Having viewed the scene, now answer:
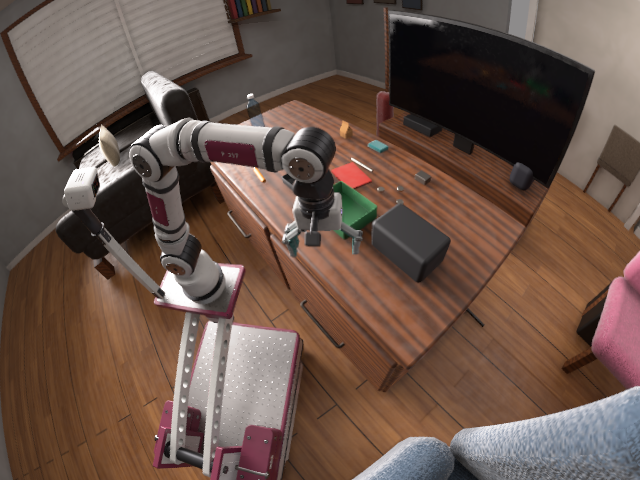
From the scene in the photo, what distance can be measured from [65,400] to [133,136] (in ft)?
8.500

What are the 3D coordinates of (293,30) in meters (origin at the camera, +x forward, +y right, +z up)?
(3.296, -0.387, 3.056)

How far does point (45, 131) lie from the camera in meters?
1.992

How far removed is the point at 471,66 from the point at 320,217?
1.595 meters

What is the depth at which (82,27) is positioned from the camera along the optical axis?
62.93 inches

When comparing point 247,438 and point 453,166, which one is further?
point 453,166

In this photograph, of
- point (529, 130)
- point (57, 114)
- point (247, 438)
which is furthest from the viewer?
point (57, 114)

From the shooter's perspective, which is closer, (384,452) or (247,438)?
(247,438)

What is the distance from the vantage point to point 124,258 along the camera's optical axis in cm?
75.2

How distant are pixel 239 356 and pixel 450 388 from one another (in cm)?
111.9

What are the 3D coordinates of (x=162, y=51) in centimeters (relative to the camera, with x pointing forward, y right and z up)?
(242.7, -186.0, 222.6)

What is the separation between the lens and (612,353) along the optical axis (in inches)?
29.45

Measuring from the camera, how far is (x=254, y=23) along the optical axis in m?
2.914

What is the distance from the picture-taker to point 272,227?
106.9cm

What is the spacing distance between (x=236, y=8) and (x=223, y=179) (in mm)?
2779

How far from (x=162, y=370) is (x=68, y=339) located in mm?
1162

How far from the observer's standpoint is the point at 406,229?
0.813m

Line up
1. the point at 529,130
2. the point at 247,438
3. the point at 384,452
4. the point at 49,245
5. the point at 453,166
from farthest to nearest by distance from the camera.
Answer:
the point at 49,245 > the point at 453,166 > the point at 529,130 > the point at 384,452 > the point at 247,438

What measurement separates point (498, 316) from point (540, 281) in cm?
48.5

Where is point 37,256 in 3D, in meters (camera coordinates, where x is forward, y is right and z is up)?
(2.353, -3.717, -0.217)

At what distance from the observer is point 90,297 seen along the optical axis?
1.873 meters

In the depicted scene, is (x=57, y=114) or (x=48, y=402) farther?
(x=57, y=114)

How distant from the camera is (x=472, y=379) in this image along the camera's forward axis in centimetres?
125.1
